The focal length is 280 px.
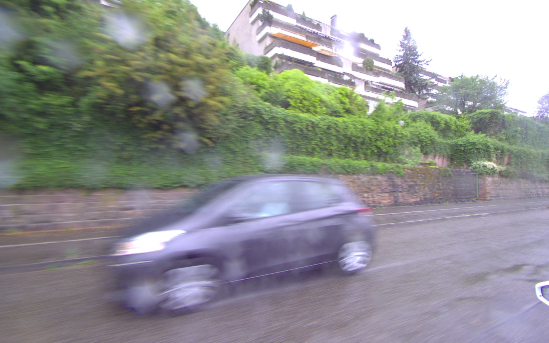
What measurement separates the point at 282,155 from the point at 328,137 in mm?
2860

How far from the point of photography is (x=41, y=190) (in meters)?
6.90

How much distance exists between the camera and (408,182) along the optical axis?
1440 cm

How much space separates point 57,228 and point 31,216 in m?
0.59

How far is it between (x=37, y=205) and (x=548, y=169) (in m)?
36.6

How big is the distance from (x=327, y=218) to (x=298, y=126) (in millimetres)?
7969

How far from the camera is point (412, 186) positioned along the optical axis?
14.5m

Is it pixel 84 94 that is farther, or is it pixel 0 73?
pixel 84 94

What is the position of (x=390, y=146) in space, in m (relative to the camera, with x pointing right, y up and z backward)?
(6.06, 1.40, -14.98)

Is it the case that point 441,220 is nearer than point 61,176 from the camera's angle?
No

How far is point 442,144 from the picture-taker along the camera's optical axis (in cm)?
1988

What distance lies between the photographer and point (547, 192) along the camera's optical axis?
23486 mm

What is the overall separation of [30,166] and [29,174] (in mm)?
279

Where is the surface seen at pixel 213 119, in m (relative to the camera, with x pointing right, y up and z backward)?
(-1.84, 1.52, -8.16)

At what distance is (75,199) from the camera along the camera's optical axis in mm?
7244

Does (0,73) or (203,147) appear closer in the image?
(0,73)

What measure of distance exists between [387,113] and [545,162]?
22031mm

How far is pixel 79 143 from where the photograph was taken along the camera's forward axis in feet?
25.4

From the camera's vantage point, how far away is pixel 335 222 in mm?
4055

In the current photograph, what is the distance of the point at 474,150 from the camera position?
19.4 meters

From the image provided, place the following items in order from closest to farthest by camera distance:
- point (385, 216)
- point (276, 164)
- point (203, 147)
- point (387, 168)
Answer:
point (385, 216) < point (203, 147) < point (276, 164) < point (387, 168)

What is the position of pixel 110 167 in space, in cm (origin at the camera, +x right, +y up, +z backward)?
(-463, 16, -786)

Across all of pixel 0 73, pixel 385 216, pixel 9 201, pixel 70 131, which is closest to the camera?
pixel 385 216
